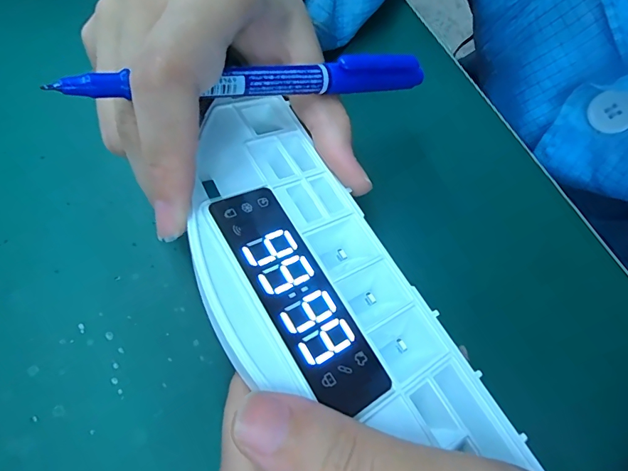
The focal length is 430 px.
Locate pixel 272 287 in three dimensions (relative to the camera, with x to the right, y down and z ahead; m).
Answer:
(-0.012, 0.015, 0.126)

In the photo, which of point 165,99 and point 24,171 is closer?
point 165,99

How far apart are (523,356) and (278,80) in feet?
0.56

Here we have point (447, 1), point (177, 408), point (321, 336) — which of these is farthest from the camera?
point (447, 1)

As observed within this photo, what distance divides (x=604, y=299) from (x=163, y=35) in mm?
213

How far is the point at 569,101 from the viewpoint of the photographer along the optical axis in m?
0.21

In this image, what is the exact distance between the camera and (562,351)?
0.659 feet

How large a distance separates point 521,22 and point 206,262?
19.3 centimetres

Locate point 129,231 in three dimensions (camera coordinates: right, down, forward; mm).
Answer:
(-82, -2, 189)

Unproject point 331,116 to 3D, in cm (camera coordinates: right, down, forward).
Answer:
(0.7, -4.4, 15.9)

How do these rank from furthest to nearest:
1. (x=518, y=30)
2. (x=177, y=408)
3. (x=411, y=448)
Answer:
1. (x=518, y=30)
2. (x=177, y=408)
3. (x=411, y=448)

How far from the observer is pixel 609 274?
0.668ft

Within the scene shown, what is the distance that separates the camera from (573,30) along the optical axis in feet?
0.62

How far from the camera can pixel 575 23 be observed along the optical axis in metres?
0.19

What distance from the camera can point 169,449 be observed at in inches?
6.24

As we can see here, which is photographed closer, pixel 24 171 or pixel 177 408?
pixel 177 408

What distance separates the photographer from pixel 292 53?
0.16m

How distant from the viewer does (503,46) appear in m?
0.23

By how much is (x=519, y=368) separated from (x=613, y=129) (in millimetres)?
121

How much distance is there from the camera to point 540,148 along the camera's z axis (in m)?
0.22

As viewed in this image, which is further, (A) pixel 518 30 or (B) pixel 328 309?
(A) pixel 518 30

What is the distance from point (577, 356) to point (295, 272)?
0.491 feet

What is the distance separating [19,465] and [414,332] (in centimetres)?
14.9
